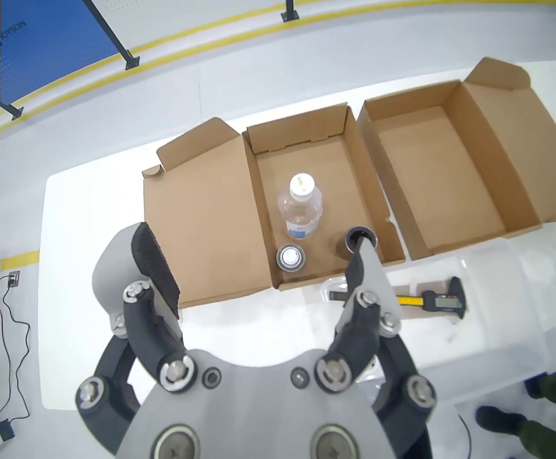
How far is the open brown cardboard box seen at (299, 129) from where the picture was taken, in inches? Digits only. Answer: 16.8
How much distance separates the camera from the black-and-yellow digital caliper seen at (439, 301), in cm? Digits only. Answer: 34.3
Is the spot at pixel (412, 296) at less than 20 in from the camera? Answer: Yes
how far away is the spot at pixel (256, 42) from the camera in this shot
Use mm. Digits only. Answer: 1683
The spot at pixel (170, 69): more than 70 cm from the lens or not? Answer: Yes
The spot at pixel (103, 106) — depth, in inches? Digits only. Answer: 67.7
